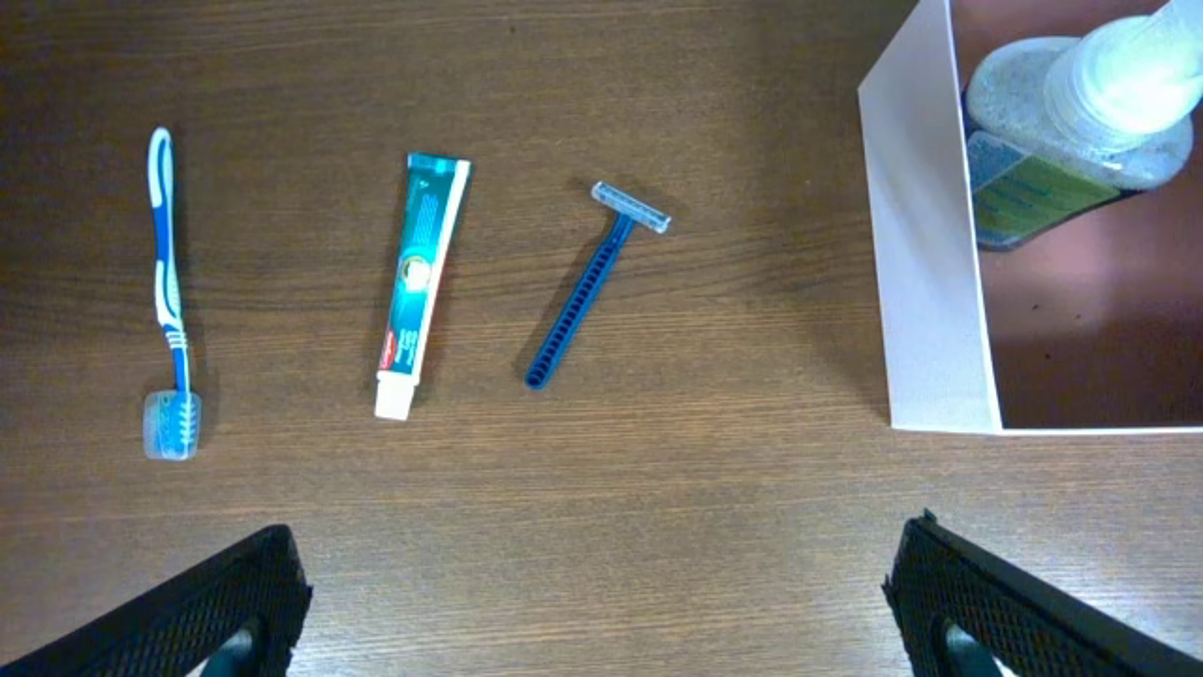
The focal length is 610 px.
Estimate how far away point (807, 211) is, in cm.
33.3
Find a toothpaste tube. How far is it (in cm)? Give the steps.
Location: (440, 175)
Opposite edges: (404, 419), (440, 156)
Span in pixels = √((440 - 404)² + (419 - 156)²) = 265 px
Physical span ≈ 14.5 cm
Distance = focal length × physical span / span in pixels = 610 × 14.5 / 265 = 33.4 cm
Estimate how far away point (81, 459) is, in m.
0.332
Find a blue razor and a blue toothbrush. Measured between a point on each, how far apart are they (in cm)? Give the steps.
Blue razor: pixel (632, 209), depth ≈ 32.4 cm
Blue toothbrush: pixel (173, 405), depth ≈ 32.1 cm
Gap across the image ≈ 26.4 cm
Depth gap = 32.4 - 32.1 = 0.3 cm
Total distance = √(gap across the image² + depth gap²) = √(26.4² + 0.3²) = 26.4 cm
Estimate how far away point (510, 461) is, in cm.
32.2
